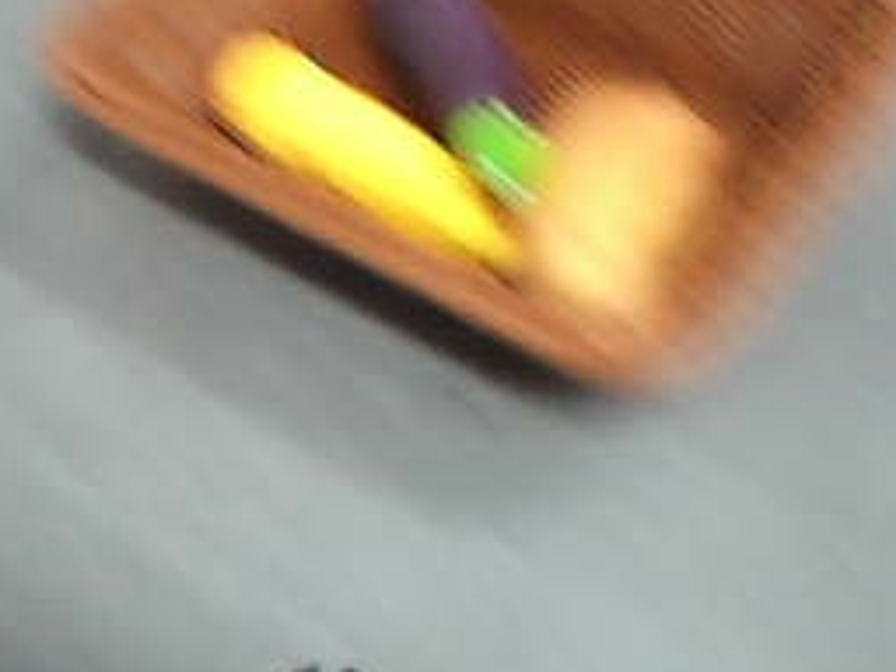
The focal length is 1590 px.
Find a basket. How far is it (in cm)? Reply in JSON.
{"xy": [782, 36], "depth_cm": 58.6}
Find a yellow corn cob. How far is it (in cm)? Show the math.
Pixel: (309, 120)
Edge pixels: (344, 195), (396, 113)
Size in the image = sqrt((396 - 344)^2 + (195 - 113)^2) = 97 px
Actual size: about 3.8 cm
Distance = focal length * actual size / size in the image = 1590 * 3.8 / 97 = 62.3 cm
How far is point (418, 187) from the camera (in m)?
0.573
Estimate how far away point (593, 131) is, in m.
0.565
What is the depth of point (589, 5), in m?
0.639
